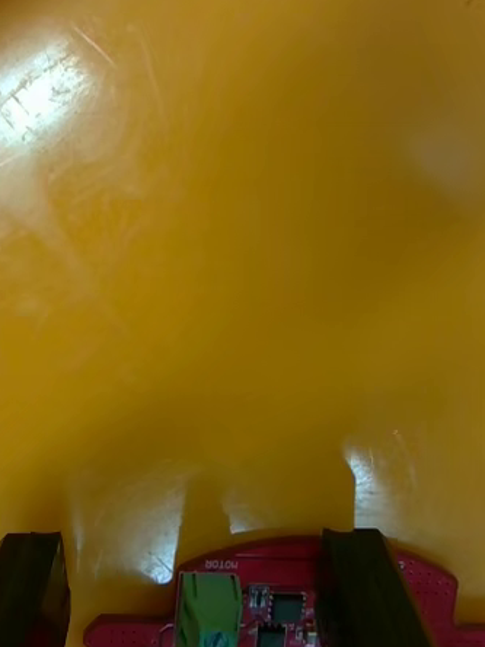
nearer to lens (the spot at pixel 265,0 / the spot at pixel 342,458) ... the spot at pixel 265,0
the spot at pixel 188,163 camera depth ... 8.4 cm
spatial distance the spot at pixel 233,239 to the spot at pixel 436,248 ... 3.3 cm
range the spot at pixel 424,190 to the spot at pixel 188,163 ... 3.7 cm
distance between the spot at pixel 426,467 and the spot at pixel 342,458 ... 1.6 cm
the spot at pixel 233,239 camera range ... 8.9 cm
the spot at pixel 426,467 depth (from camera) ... 10.8 cm
